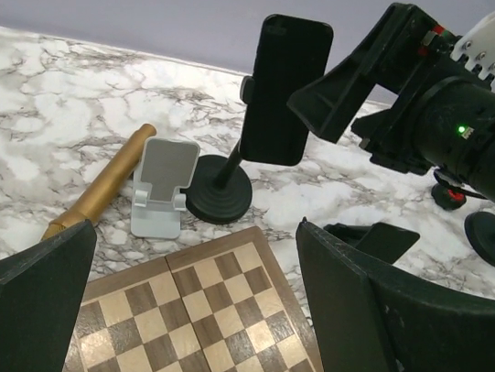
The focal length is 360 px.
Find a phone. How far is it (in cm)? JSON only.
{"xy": [294, 44], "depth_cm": 34.5}
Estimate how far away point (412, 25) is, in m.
0.227
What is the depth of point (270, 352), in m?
0.423
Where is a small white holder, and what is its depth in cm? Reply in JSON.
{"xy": [166, 169], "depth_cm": 43.2}
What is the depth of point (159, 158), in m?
0.421
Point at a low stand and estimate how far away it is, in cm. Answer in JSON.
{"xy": [219, 193], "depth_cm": 52.0}
